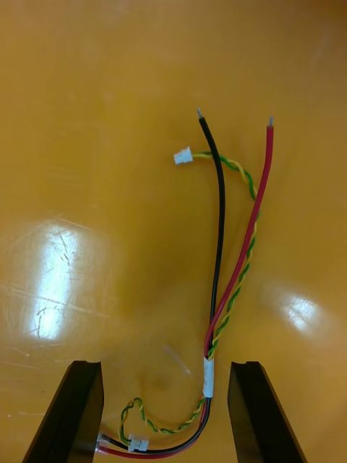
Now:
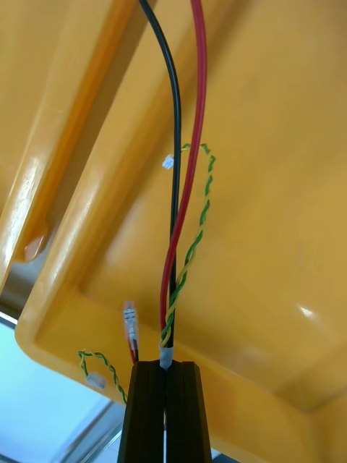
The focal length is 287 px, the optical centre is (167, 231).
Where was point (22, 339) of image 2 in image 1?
out of view
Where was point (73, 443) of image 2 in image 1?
out of view
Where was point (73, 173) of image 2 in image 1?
out of view
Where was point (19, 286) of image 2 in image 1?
out of view
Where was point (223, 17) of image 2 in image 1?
out of view
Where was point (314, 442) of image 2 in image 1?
out of view
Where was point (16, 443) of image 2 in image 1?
out of view
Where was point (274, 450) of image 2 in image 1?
out of view
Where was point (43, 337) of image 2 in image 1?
out of view
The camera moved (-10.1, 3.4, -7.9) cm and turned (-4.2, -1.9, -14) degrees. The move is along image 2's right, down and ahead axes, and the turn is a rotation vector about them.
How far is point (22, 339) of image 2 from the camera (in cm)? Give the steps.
Match in image 1: out of view, so can't triangulate
Depth by eye ≈ 20.4 cm
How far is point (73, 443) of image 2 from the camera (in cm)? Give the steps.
Match in image 1: out of view, so can't triangulate
Depth by eye ≈ 37.4 cm
